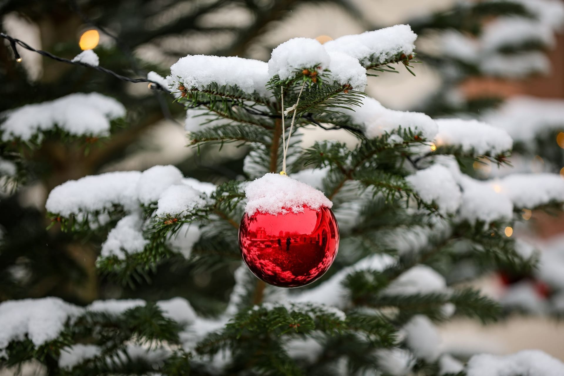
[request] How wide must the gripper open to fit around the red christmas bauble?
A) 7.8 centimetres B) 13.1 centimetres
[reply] A) 7.8 centimetres
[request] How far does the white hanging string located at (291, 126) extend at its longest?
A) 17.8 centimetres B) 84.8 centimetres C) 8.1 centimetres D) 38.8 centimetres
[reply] C) 8.1 centimetres
